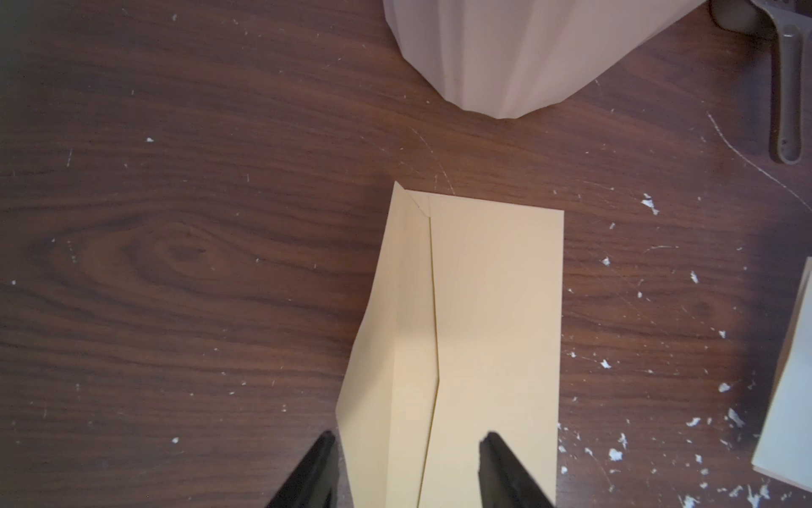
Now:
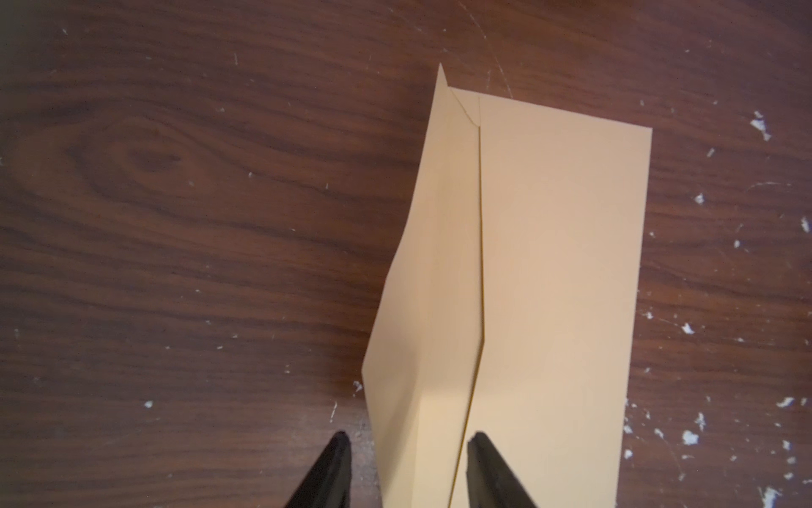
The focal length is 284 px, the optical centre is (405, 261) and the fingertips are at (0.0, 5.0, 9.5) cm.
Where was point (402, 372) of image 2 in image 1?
[374, 407]
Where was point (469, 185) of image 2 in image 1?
[422, 260]
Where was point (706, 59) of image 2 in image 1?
[602, 158]
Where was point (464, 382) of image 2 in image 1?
[425, 413]
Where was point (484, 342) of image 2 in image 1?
[439, 381]
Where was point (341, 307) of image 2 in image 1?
[326, 358]
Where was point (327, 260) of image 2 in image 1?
[315, 322]
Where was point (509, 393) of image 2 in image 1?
[461, 422]
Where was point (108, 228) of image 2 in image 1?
[150, 305]
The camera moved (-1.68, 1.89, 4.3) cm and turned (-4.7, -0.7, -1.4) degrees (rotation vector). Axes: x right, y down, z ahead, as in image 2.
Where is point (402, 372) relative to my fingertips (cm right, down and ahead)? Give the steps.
Match in image 1: (374, 407)
Lens distortion: small
Without the rotation = (374, 407) rotated by (4.7, 0.7, 1.4) degrees = (375, 378)
Parallax in x = 375 - 402 = -27 px
Pixels from centre = 375 - 405 = -30 px
Depth = (focal length * move right - pixels from centre * move ahead) / parallax = (284 * (-1.68) - (-30) * 4.3) / (-27) = (-477.12 - (-129)) / (-27) = -348.12 / (-27) = 12.9 cm
Right of the camera ≈ -0.1 cm
Down from the camera ≈ 4.7 cm
From the fingertips = (right, down, depth) - fingertips = (-0.1, 4.7, 12.9) - (0.0, 5.0, 9.5) = (-0.1, -0.3, 3.4) cm
Between the fingers? no
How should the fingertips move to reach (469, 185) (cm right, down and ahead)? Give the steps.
Match in image 1: (422, 260)
Lens distortion: small, but non-square pixels can throw off triangulation
Depth ≈ 13.4 cm
Right of the camera ≈ 3.0 cm
Down from the camera ≈ -3.4 cm
From the fingertips = (right, down, depth) - fingertips = (3.0, -3.4, 13.4) - (0.0, 5.0, 9.5) = (3.0, -8.4, 3.9) cm
Between the fingers? no
